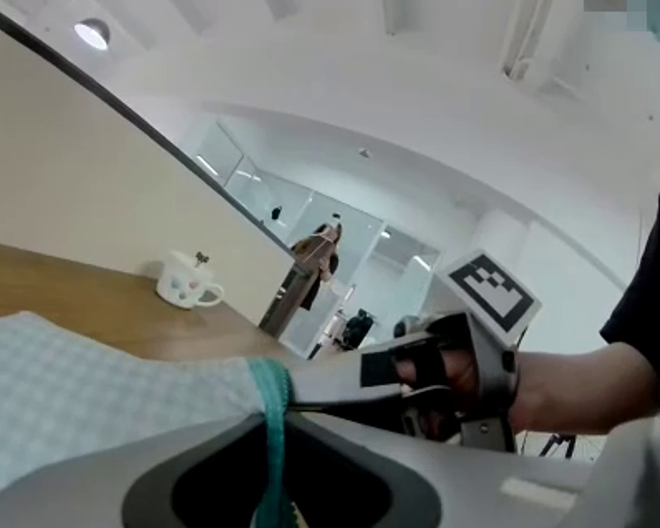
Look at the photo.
Camera-wise, the spot at (x=165, y=95) or the spot at (x=345, y=161), which is closer?
The spot at (x=165, y=95).
Next, the distance between the spot at (x=490, y=387) and the spot at (x=121, y=274). I need it in m. A rough figure will do.
0.5 m.
What's the distance from my viewpoint to the spot at (x=174, y=294), in m? A rough figure will do.
0.4 m.
Q: distance between the spot at (x=229, y=125) and the spot at (x=345, y=161), in m? A rough figure will do.
2.0 m.
What distance separates the spot at (x=251, y=102) from the camera, in m? A rough figure will do.
2.3 m.
